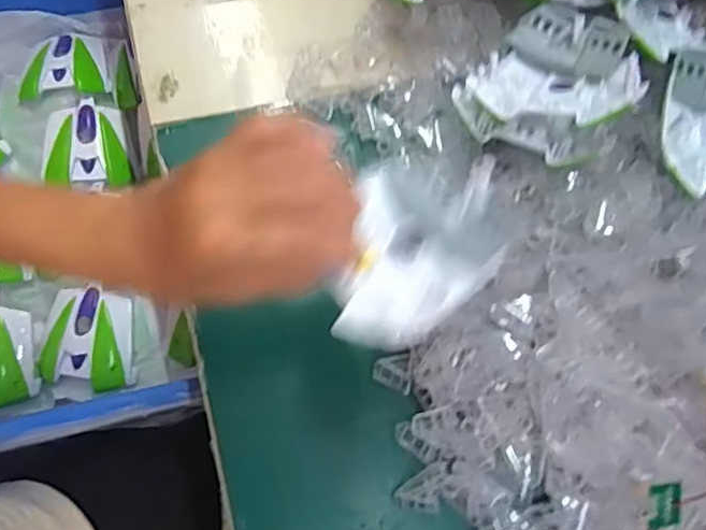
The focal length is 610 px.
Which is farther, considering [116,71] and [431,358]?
[116,71]

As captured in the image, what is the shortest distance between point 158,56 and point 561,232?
0.324 metres

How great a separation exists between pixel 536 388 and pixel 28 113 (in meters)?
0.566

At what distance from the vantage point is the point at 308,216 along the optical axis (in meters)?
0.268

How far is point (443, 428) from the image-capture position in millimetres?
383

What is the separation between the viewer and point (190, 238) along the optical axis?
0.261 m

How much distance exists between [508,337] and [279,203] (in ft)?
0.603

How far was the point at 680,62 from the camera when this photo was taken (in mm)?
428

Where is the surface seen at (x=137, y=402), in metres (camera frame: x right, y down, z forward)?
(-0.158, 0.099, 0.436)

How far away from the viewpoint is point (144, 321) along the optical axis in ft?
1.859

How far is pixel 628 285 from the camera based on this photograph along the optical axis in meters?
0.380

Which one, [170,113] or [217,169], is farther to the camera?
[170,113]

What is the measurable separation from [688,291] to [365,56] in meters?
0.277

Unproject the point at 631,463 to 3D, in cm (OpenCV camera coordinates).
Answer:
(14.8, 10.6, 34.4)

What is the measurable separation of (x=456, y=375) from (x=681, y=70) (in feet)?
0.855

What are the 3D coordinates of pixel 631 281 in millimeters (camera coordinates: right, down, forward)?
(166, 9, 381)

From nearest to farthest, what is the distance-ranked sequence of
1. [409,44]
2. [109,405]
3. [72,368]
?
[109,405] → [409,44] → [72,368]

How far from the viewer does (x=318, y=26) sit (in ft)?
1.564

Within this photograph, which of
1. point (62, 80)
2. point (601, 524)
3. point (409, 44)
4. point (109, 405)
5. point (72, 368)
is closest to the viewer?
point (601, 524)

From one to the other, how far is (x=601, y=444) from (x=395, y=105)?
0.265 m

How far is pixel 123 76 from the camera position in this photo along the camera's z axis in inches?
25.60

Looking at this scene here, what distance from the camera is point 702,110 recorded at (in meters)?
0.422

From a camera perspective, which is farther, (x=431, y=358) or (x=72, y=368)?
(x=72, y=368)
